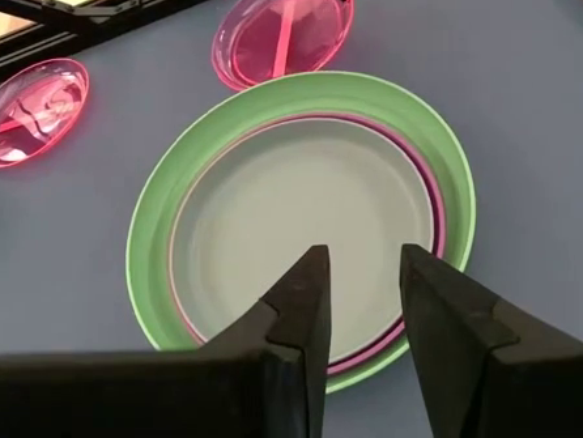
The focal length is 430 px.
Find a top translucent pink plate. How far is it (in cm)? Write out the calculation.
Position in the image: (286, 25)
Endpoints: (213, 43), (352, 6)
Apparent size = √((352 − 213)² + (43 − 6)²) = 144 px
True size ≈ 15.6 cm
Distance = focal length × true size / apparent size = 430 × 15.6 / 144 = 46.6 cm
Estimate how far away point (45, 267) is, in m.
0.39
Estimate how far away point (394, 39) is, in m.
0.41
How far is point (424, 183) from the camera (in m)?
0.29
